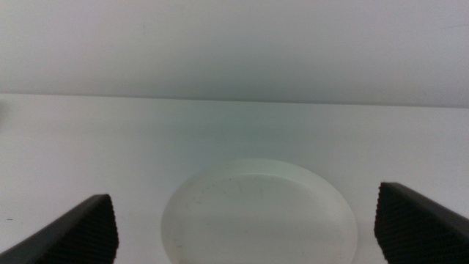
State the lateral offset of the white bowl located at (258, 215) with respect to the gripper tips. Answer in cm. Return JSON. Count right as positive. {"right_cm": 1.7}
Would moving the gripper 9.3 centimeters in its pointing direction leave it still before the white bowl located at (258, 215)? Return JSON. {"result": true}
